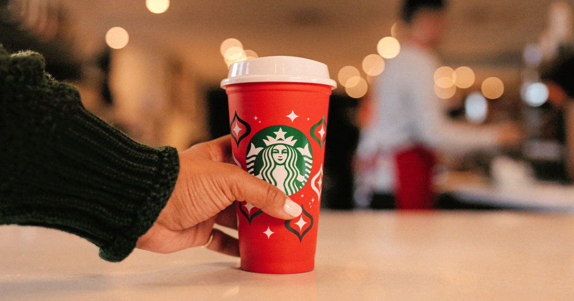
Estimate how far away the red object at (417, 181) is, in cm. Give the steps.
Opposite edges: (416, 146), (416, 209)
Real size ≈ 33.5 cm
Apparent size = 209 - 146 = 63 px
Focal length ≈ 410 px
Distance = focal length * real size / apparent size = 410 * 33.5 / 63 = 218.0 cm
